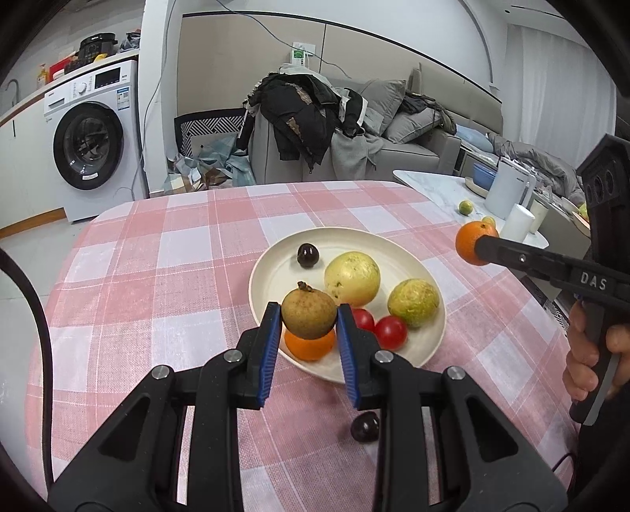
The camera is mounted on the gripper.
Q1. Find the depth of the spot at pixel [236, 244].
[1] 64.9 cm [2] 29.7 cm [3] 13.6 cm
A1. 2

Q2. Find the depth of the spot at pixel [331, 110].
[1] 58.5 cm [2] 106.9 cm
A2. 2

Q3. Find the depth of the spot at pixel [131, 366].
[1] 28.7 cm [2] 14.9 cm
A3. 2

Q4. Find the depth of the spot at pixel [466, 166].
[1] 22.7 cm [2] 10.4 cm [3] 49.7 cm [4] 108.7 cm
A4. 4

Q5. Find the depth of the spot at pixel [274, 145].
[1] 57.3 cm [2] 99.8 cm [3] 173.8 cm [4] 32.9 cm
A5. 2

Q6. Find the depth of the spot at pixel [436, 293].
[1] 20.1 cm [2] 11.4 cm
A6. 1

